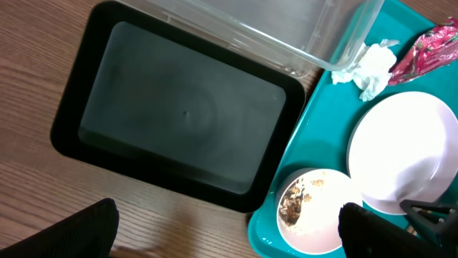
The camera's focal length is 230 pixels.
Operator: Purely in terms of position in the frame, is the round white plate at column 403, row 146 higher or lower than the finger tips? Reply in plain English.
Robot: The round white plate at column 403, row 146 is higher in the frame.
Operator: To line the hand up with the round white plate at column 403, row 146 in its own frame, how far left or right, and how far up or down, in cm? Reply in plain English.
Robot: To line the gripper up with the round white plate at column 403, row 146 in its own frame, it should move 26.9 centimetres right and 10.8 centimetres down.
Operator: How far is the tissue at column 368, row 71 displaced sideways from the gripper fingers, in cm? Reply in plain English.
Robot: Measured left/right from the fingertips, the tissue at column 368, row 71 sits 18.7 centimetres right.
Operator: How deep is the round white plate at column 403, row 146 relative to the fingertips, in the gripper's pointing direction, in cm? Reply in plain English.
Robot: For the fingertips to be even with the round white plate at column 403, row 146, the arm must advance 23.9 centimetres.
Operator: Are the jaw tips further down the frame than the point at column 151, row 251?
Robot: No.
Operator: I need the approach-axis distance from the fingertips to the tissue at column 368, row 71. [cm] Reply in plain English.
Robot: The tissue at column 368, row 71 lies ahead of the gripper tips, along the gripper axis, by 24.6 centimetres.
